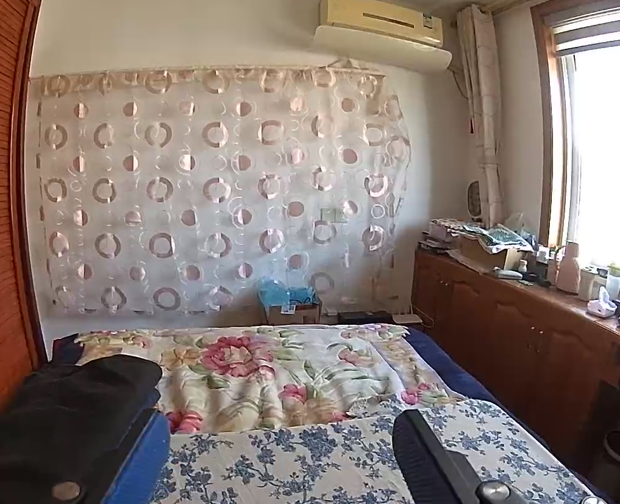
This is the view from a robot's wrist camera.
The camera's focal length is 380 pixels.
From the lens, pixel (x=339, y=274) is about 2.29 m away.
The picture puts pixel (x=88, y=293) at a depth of 1.92 m.
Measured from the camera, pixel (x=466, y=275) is 1.93 m away.
